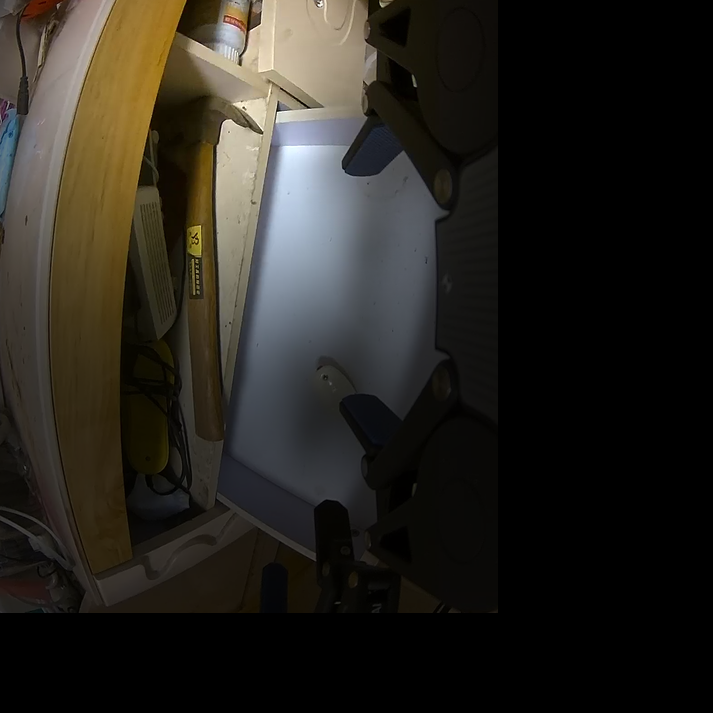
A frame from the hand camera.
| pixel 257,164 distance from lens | 0.273 m |
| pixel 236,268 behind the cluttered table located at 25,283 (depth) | 0.114 m |
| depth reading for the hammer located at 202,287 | 0.293 m |
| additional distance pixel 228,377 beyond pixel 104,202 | 0.147 m |
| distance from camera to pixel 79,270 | 0.170 m |
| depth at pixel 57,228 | 0.154 m |
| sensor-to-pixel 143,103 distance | 0.167 m |
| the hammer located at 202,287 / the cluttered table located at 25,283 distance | 0.152 m |
